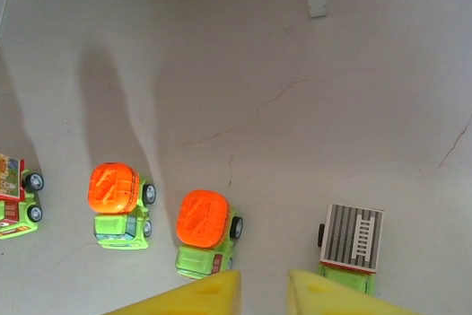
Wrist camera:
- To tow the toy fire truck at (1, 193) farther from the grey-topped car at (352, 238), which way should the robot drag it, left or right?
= left
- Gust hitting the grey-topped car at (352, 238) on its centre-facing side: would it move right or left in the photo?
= right
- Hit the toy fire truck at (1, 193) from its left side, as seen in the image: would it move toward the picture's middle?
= yes
